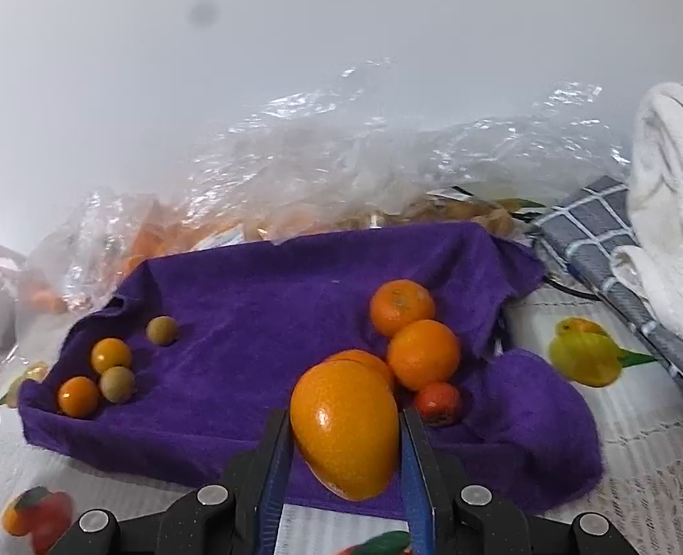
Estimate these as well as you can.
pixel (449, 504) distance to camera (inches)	2.7
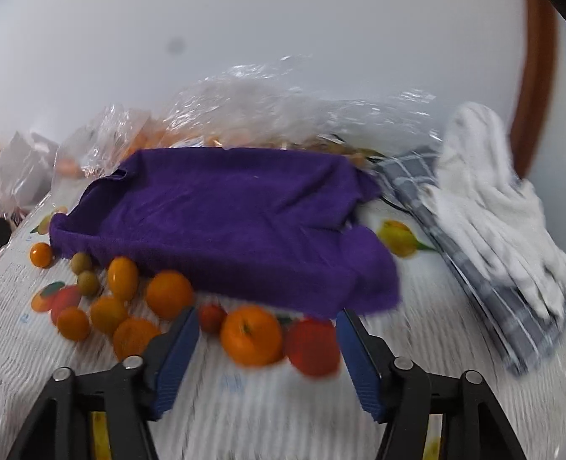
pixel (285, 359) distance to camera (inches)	6.7
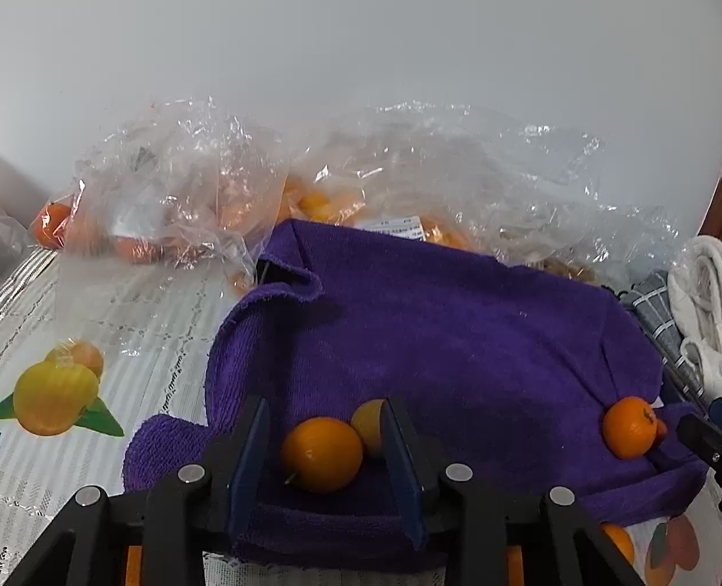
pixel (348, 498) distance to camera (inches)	5.1
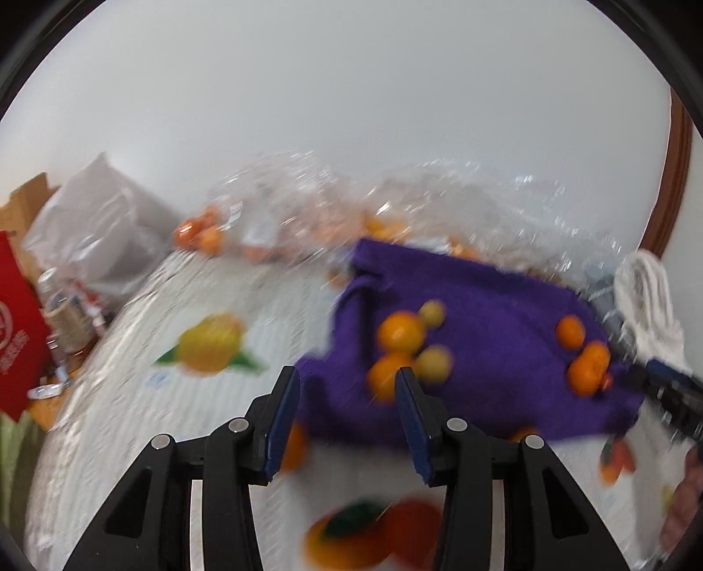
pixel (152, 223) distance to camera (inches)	15.4
